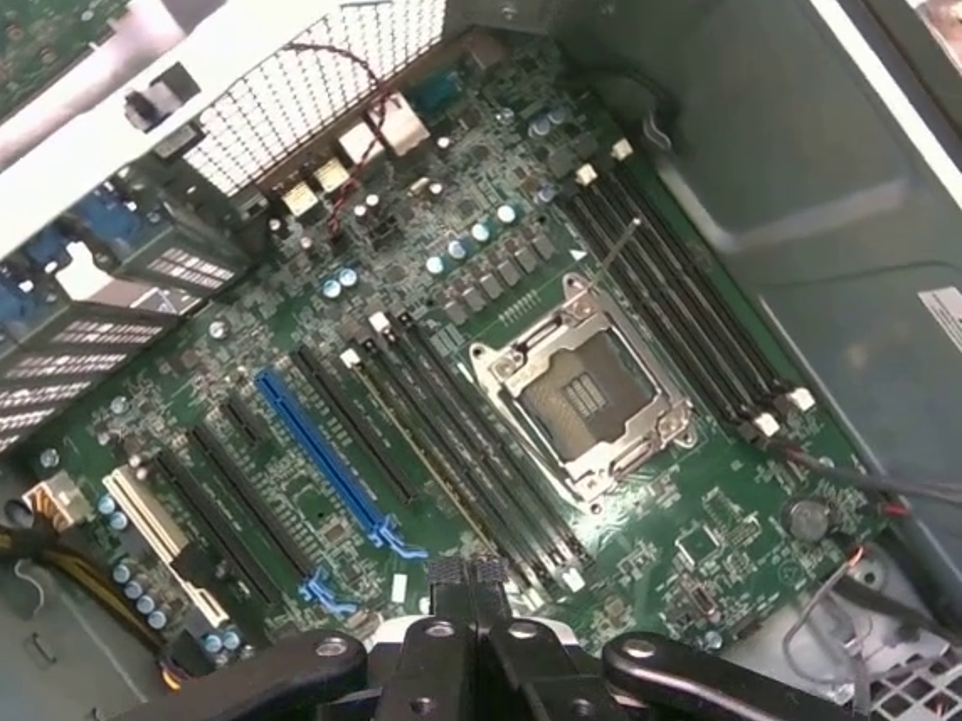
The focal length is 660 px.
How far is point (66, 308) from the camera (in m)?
0.20
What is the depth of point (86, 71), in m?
0.32
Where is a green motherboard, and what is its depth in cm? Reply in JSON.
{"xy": [41, 14], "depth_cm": 27.1}
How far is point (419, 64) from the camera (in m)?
0.28
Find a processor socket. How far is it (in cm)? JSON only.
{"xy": [594, 405], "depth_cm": 31.8}
